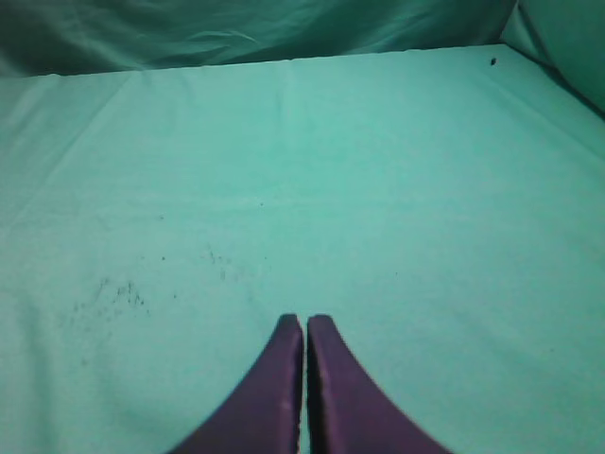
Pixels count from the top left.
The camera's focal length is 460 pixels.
whether the point at (x=292, y=201) is farther from the viewer than the point at (x=243, y=420)
(yes/no) -> yes
Length of the straight line joining the point at (x=271, y=217) and the point at (x=406, y=45) in cm? -> 40.8
Taking the point at (x=343, y=202) as the reference, how far behind it is the point at (x=406, y=45) in depth in cm? -> 27.9
I want to know how far the point at (x=388, y=184) is from the camera. (in cm) -> 39.4
